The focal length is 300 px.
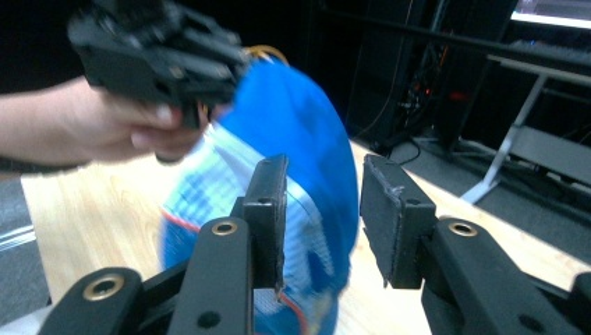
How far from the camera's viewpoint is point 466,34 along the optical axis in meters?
1.776

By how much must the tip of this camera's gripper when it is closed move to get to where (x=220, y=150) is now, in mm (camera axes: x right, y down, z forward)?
(-45, -15, 34)

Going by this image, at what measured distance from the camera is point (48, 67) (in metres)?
1.050

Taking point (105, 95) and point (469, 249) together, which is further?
point (105, 95)

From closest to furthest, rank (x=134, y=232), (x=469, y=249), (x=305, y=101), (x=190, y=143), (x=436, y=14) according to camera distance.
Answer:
(x=469, y=249) < (x=305, y=101) < (x=190, y=143) < (x=134, y=232) < (x=436, y=14)

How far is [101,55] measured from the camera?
15.2 centimetres

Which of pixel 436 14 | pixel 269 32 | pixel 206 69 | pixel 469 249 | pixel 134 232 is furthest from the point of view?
pixel 436 14

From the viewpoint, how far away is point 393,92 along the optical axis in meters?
1.577

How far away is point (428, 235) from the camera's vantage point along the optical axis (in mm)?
73

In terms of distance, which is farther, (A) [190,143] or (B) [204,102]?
(A) [190,143]

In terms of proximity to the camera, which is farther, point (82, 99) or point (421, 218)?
point (82, 99)

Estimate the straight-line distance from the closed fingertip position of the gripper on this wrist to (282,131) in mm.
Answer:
45

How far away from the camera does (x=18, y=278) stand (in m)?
1.062

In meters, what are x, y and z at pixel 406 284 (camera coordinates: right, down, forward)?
(0.029, 0.031, 0.079)

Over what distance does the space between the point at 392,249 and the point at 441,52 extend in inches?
85.63

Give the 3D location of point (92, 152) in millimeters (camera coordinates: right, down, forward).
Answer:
(-150, -11, 223)

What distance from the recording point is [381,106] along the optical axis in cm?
163.9

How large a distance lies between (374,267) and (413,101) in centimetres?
174.2

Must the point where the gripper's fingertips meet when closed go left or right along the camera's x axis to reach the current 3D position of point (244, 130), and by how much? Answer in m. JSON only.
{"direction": "left", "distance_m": 0.033}

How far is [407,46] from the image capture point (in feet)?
4.741

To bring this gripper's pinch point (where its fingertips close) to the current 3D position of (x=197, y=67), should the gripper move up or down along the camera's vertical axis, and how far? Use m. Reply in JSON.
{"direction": "up", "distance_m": 0.062}

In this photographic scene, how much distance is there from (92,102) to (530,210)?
193.7cm

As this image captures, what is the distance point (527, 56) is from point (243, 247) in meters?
1.188

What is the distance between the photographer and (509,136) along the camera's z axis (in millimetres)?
1491

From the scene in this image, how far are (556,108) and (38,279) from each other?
237.2 centimetres

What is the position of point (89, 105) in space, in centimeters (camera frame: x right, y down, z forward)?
(-12.7, -3.8, 18.6)

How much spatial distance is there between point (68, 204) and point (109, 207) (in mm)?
63
